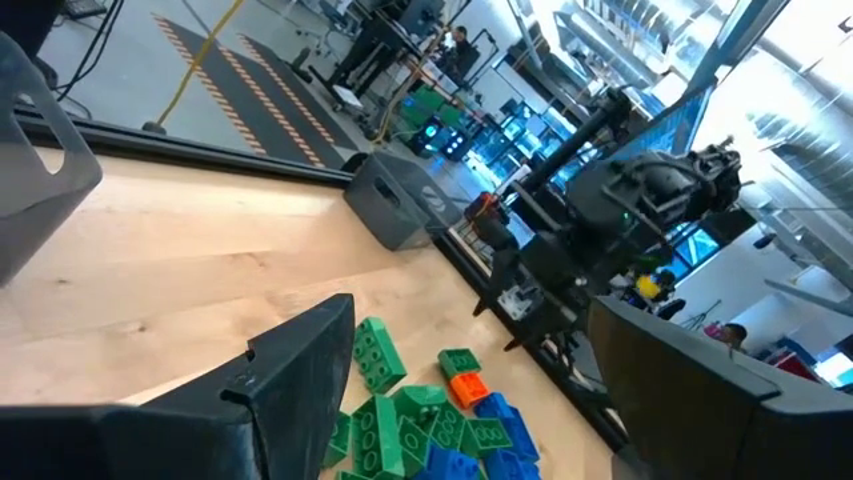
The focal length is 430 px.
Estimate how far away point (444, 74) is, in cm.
470.5
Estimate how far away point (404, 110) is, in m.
4.731
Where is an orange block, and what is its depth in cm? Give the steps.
Location: (469, 388)
Endpoints: (460, 373), (477, 402)
Apparent span = √((477 - 460)² + (402 - 373)²) = 34 px
Physical span ≈ 3.5 cm
Distance from the camera = focal length × physical span / apparent span = 430 × 3.5 / 34 = 44.3 cm
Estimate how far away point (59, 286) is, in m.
0.254
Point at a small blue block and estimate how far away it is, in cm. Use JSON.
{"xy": [513, 422], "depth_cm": 48.7}
